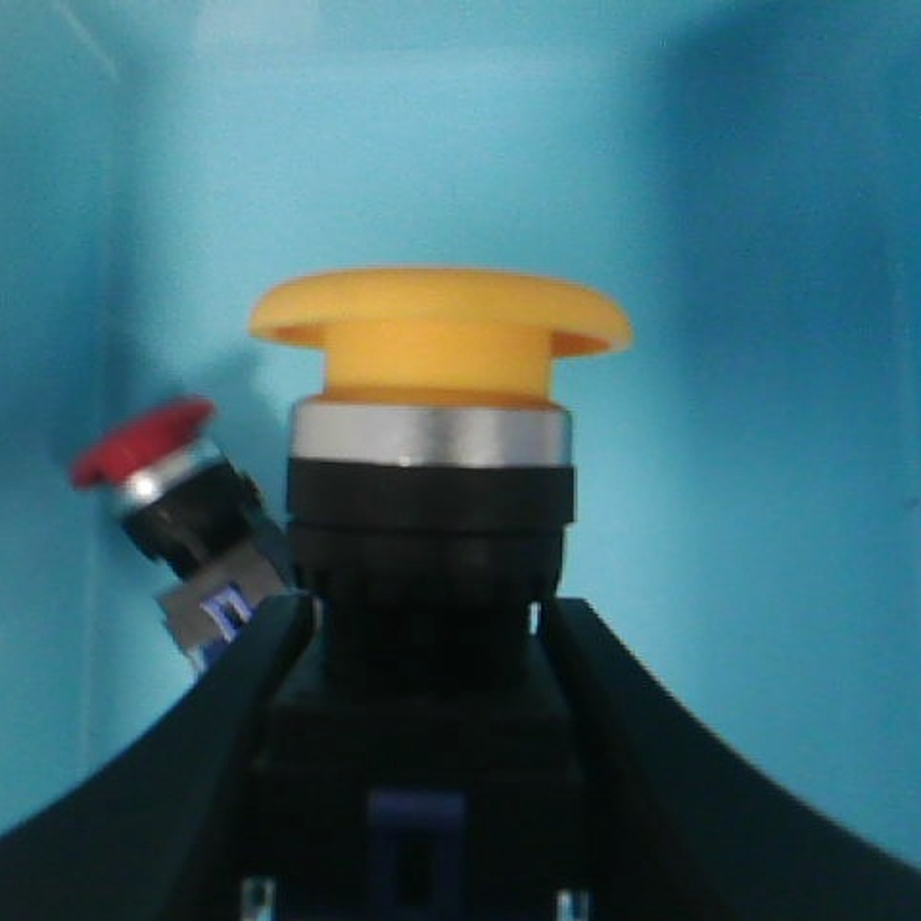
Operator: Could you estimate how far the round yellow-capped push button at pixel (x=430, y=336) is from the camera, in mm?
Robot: 95
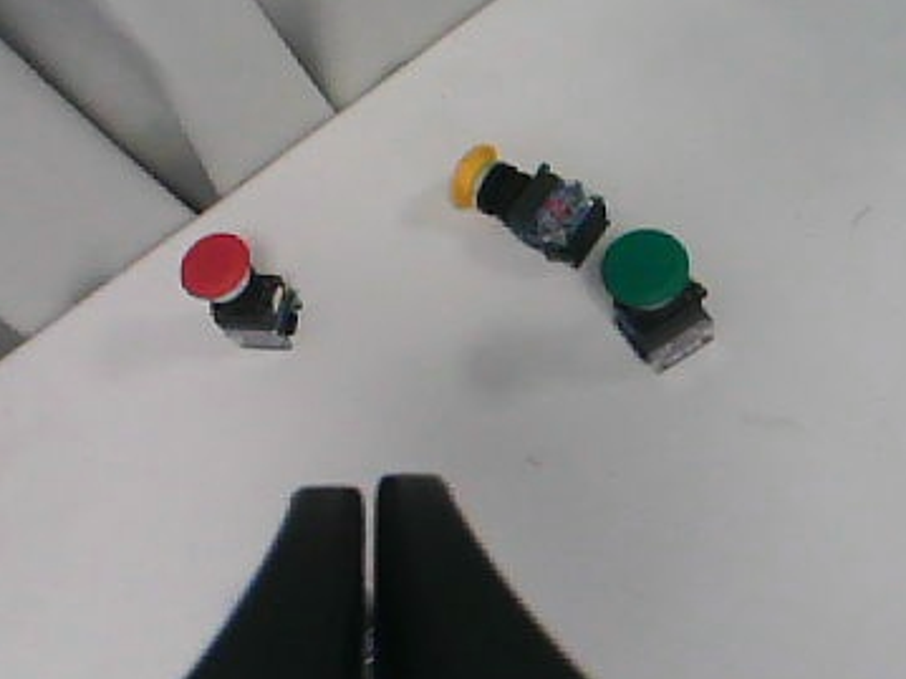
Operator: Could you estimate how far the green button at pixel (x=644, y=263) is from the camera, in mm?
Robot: 543
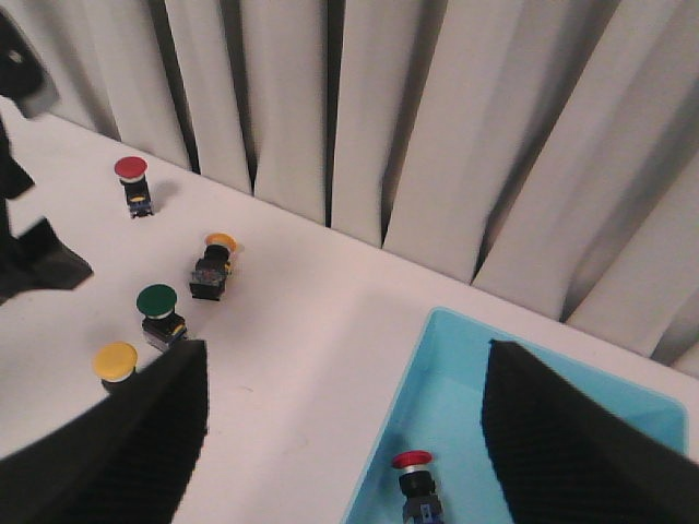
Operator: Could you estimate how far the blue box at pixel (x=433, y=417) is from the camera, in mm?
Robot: 562
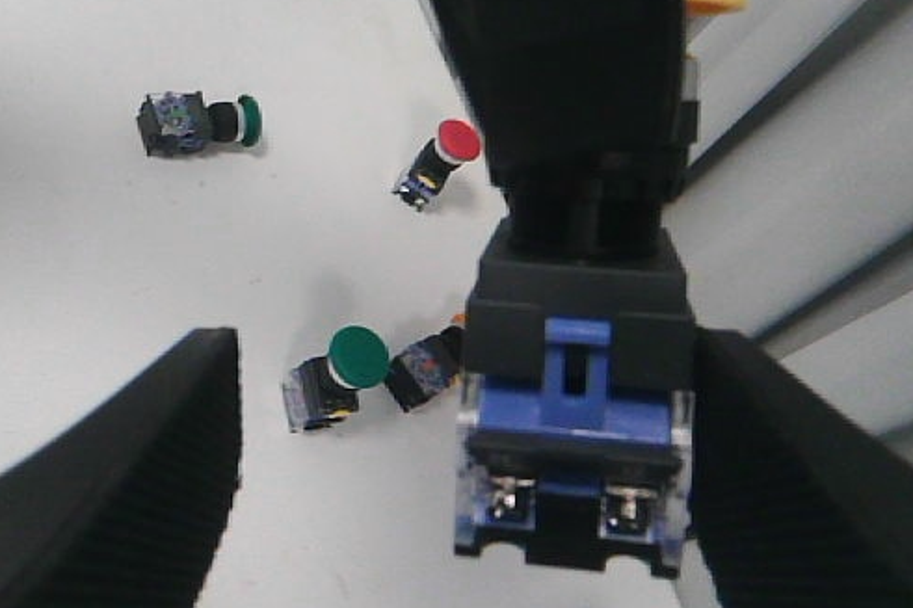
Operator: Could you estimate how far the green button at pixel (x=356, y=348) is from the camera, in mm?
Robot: 540
